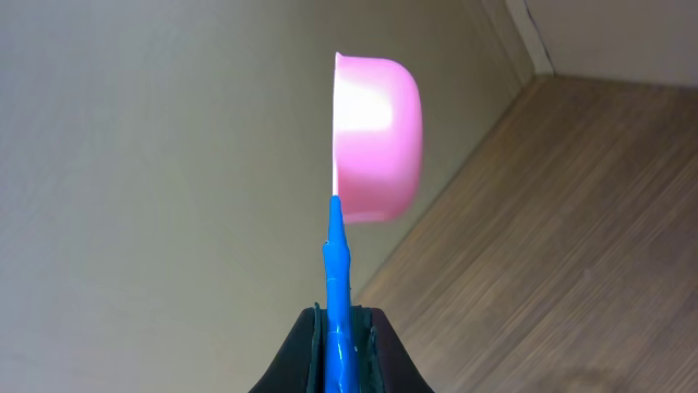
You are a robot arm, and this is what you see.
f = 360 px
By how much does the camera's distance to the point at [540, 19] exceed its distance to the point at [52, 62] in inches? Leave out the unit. 7.6
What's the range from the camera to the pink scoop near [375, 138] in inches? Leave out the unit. 5.1
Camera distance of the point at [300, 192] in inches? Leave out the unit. 19.6
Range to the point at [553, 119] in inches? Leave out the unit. 21.5
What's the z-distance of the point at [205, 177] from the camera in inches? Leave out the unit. 17.0
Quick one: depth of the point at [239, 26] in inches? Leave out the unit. 15.3
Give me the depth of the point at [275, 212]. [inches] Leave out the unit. 19.3
